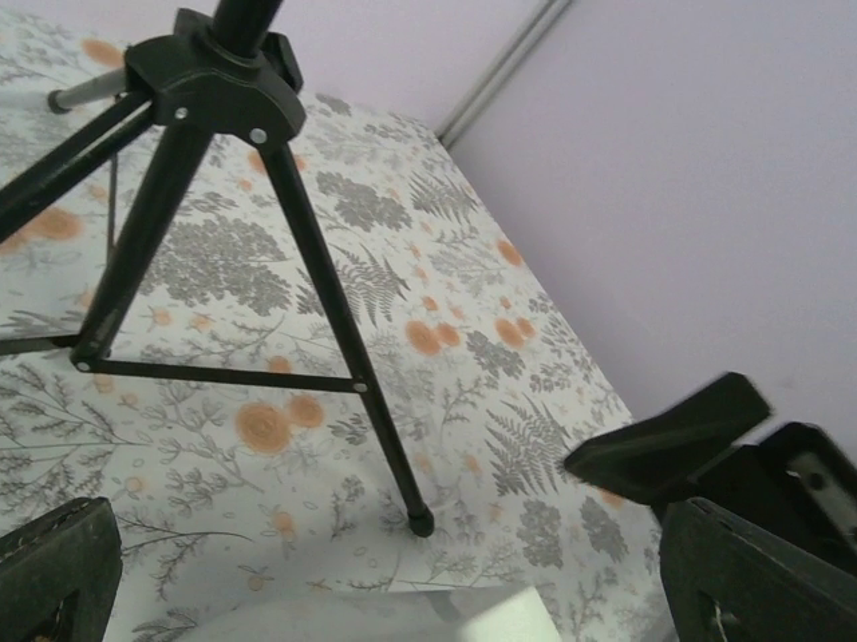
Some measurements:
Operator: Would you say the black tripod music stand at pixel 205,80 is less than 3 inches from the gripper's fingertips? Reply YES or NO.
Robot: NO
Operator: Would you say the black tripod leg at pixel 276,159 is less than 4 inches from the gripper's fingertips? Reply YES or NO.
Robot: NO
